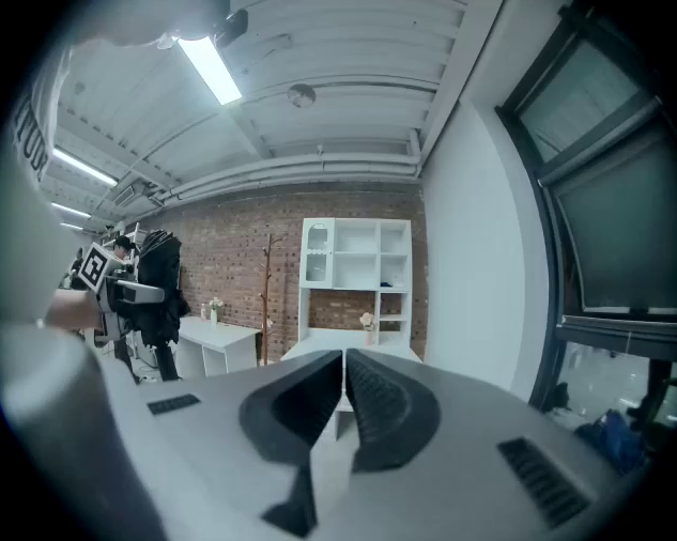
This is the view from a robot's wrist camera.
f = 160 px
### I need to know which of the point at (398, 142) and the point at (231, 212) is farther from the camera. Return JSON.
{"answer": "point at (231, 212)"}

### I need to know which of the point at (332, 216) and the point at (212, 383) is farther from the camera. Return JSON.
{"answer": "point at (332, 216)"}

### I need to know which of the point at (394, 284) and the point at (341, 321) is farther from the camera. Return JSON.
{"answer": "point at (341, 321)"}

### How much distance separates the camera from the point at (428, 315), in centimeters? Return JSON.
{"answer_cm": 160}

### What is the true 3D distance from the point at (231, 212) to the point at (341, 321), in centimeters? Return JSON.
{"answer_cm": 208}

